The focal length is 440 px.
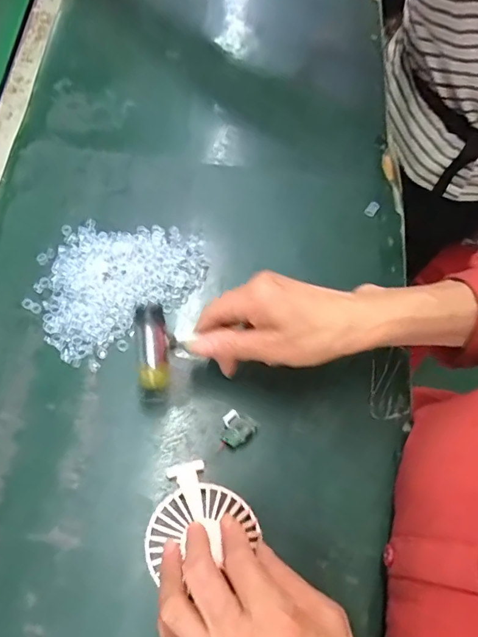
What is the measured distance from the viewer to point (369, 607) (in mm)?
312

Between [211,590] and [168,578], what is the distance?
0.129 ft

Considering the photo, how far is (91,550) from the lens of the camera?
307mm

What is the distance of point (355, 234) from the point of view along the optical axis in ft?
1.569

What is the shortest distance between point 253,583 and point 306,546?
0.341ft

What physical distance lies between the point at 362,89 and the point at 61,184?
0.361 meters

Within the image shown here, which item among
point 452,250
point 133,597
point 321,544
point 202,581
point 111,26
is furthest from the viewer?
point 452,250

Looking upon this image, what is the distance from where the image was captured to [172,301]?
0.410 metres

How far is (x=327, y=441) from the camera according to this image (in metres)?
0.370

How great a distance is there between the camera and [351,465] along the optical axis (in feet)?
1.193

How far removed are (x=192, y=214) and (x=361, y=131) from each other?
216 millimetres

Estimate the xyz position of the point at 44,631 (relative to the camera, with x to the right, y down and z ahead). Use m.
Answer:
(-0.141, 0.228, 0.277)

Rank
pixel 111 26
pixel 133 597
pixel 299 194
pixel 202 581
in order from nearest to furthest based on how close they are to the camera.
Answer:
pixel 202 581
pixel 133 597
pixel 299 194
pixel 111 26

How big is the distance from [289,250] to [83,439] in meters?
0.271

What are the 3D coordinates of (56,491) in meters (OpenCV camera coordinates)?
(-0.146, 0.138, 0.320)

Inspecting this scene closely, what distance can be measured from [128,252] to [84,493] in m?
0.221

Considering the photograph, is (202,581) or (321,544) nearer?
(202,581)

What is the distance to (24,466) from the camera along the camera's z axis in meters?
0.326

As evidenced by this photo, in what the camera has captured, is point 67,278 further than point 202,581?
Yes

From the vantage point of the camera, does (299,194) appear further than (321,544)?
Yes

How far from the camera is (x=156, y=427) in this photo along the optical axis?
35.7cm

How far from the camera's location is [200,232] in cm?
45.3

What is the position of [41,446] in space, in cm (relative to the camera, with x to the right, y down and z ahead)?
(-16.2, 10.6, 33.5)
